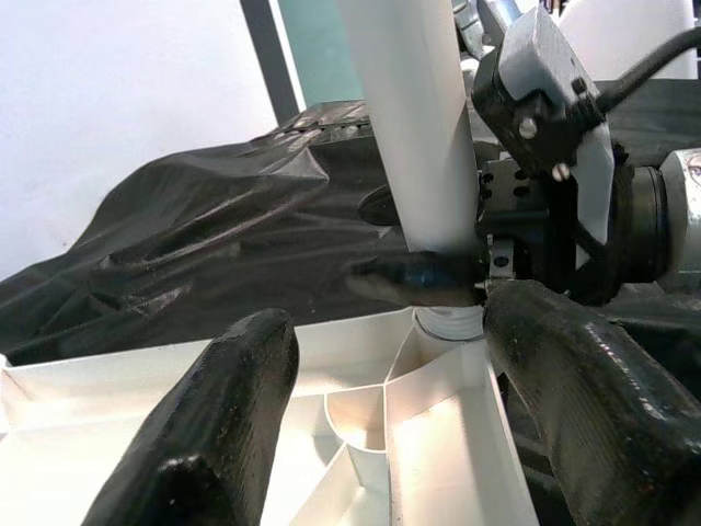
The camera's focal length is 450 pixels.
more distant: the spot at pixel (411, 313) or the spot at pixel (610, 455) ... The spot at pixel (411, 313)
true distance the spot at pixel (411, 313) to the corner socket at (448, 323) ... 26 millimetres
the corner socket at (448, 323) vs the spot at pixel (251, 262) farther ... The spot at pixel (251, 262)
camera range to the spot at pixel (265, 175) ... 493 millimetres
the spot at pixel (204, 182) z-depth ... 497 millimetres
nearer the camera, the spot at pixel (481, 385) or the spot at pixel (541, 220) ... The spot at pixel (541, 220)
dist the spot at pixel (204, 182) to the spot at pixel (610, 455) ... 498 millimetres
